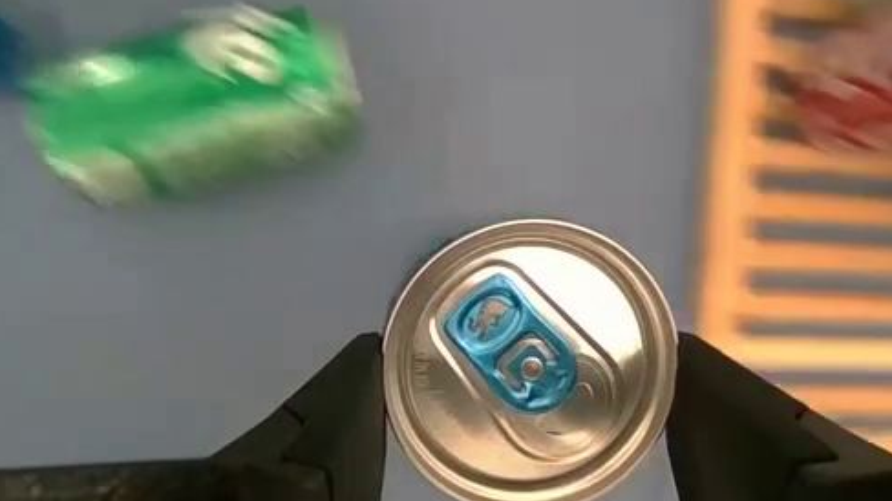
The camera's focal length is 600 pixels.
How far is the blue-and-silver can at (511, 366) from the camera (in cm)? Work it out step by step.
Physical size ≈ 4.5 cm
Edges: (384, 366), (675, 366)
Apparent size = 675 - 384 = 291 px
Distance = focal length × physical size / apparent size = 600 × 4.5 / 291 = 9.3 cm
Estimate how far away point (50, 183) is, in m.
0.270
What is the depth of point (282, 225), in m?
0.287
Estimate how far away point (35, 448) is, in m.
0.278
